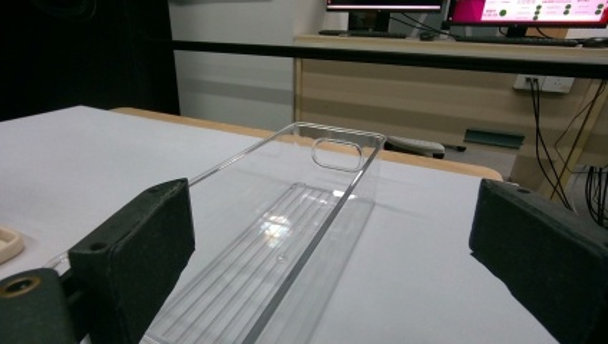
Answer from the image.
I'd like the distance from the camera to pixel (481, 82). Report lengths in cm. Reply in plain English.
That's 122.9 centimetres.
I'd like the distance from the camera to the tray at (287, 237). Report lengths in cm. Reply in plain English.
That's 26.6 centimetres.
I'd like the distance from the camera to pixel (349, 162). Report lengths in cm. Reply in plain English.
That's 30.5 centimetres.
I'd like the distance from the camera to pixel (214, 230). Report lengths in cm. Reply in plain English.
That's 23.6 centimetres.
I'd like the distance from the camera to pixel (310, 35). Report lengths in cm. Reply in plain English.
That's 148.1 centimetres.
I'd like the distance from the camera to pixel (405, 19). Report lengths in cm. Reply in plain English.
That's 167.7 centimetres.
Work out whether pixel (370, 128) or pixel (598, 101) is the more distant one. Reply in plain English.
pixel (370, 128)
